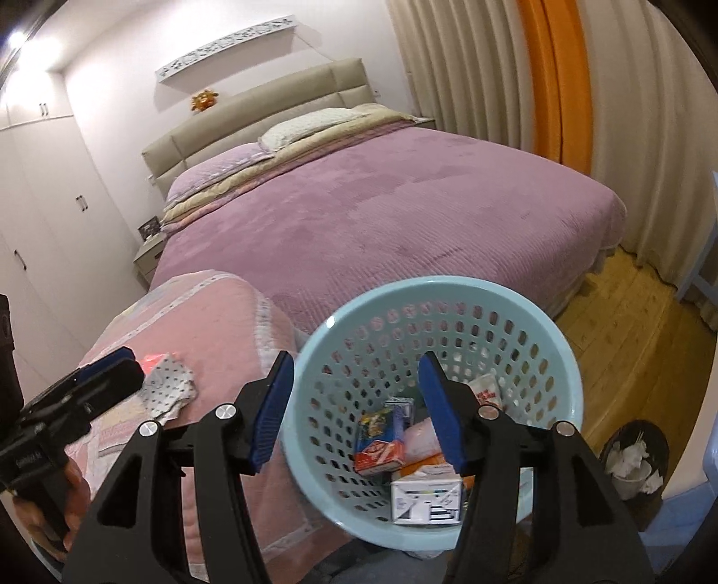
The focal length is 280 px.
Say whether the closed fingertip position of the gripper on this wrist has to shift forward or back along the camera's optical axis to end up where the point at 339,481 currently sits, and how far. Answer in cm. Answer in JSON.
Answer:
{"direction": "forward", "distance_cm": 8.4}

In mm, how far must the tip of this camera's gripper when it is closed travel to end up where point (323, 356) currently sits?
154

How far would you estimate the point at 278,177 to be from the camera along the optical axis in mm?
1428

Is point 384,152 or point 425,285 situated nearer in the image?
point 425,285

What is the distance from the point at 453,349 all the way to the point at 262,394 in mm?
306

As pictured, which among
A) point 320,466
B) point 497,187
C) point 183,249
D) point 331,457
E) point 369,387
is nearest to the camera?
point 320,466

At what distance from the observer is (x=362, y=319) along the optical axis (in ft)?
0.99

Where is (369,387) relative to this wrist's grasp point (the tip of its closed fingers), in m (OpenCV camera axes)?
(0.013, 0.090, 0.222)

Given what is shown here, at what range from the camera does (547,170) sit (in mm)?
774

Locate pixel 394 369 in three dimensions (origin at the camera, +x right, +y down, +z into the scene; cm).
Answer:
(5.0, 10.8, 37.5)

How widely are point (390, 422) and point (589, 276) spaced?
126.6 centimetres

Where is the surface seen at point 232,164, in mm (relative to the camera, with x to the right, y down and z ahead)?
(-746, -753, 1384)

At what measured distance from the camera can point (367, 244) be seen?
2.253 ft

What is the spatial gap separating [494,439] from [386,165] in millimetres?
1197

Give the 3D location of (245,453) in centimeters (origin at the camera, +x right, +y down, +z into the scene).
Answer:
(-3.2, 4.6, 6.4)

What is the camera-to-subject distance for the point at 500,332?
0.28 m

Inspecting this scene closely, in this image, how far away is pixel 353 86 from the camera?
181.6 cm

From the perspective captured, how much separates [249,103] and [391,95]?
4.204 feet

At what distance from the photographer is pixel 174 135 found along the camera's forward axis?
4.845ft

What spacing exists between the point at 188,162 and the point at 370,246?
71.99 inches

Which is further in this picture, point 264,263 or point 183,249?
point 183,249

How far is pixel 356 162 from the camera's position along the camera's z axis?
123.2 cm

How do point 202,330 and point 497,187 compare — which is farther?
point 497,187

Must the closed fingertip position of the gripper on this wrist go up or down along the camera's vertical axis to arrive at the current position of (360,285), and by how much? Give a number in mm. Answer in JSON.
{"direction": "up", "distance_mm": 50}

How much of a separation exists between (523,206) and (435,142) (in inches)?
30.40

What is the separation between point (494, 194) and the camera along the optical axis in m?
0.72

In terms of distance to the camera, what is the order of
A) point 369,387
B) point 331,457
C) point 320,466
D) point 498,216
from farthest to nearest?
point 498,216 → point 369,387 → point 331,457 → point 320,466
